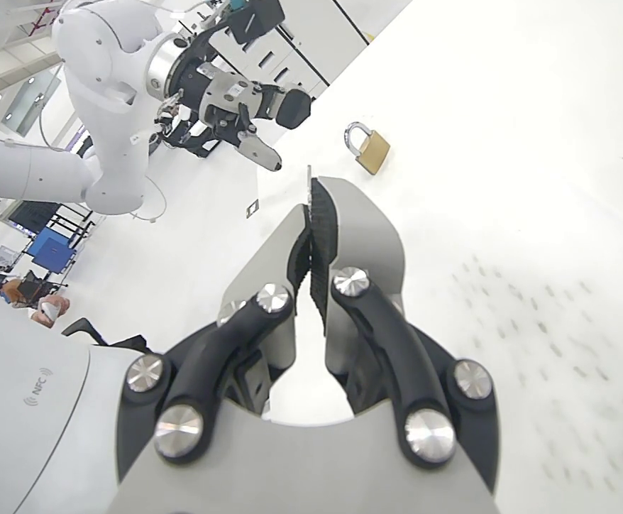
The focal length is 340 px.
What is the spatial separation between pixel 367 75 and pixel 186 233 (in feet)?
9.50

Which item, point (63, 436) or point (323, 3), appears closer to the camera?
point (63, 436)

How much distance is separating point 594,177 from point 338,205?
222mm

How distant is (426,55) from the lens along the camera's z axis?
44.9 cm

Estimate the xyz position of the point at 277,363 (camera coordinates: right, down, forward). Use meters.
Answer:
(-0.009, 0.028, 0.094)

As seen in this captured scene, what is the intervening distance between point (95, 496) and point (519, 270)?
1.412ft

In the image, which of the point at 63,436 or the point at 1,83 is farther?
the point at 1,83

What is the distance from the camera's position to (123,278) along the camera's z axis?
3650mm

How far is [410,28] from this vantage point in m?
0.52

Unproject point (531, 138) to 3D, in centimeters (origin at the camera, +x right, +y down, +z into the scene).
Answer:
(18.2, -9.7, 27.3)

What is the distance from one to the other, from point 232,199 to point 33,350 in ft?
8.33

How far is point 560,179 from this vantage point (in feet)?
0.79

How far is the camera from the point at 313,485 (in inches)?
2.25

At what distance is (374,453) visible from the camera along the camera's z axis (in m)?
0.06

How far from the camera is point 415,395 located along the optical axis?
0.07 metres

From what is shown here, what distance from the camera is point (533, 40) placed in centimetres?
31.7

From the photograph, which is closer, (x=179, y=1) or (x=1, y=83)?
(x=1, y=83)
